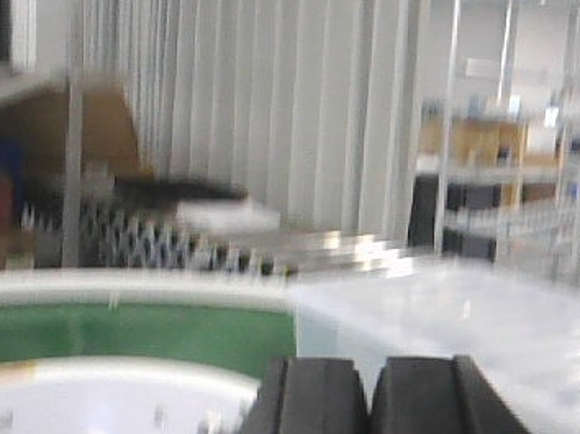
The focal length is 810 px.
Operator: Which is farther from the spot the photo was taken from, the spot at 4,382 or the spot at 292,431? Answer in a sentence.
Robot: Of the pair the spot at 4,382 and the spot at 292,431, the one farther out is the spot at 4,382.
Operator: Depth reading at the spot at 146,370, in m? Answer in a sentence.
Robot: Relative to the camera, the spot at 146,370 sits at a depth of 1.119 metres.
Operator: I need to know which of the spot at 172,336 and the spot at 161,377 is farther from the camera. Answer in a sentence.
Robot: Between the spot at 172,336 and the spot at 161,377, the more distant from the lens is the spot at 172,336.
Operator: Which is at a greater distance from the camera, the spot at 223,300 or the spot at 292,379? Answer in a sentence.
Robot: Between the spot at 223,300 and the spot at 292,379, the one lying at greater depth is the spot at 223,300.
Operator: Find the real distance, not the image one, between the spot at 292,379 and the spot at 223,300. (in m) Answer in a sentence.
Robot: The distance separating the spot at 292,379 and the spot at 223,300 is roughly 1.633 metres.
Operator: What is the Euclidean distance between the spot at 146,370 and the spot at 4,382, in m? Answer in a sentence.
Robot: The distance from the spot at 146,370 to the spot at 4,382 is 0.175 metres.
